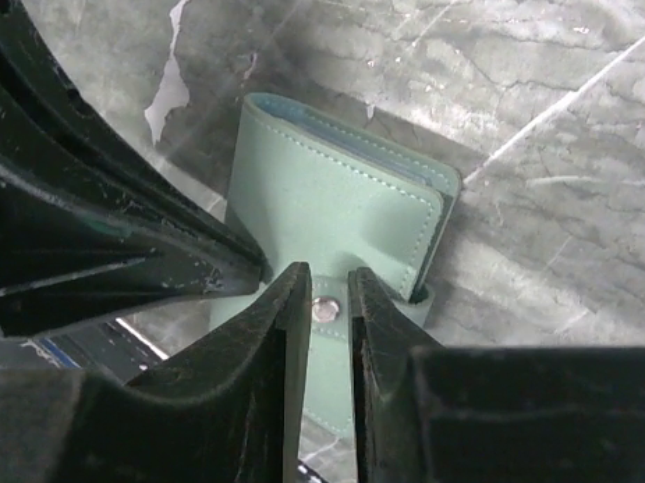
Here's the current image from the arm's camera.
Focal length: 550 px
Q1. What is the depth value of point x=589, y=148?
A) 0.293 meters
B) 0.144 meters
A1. B

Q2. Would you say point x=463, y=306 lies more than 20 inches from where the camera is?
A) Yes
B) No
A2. B

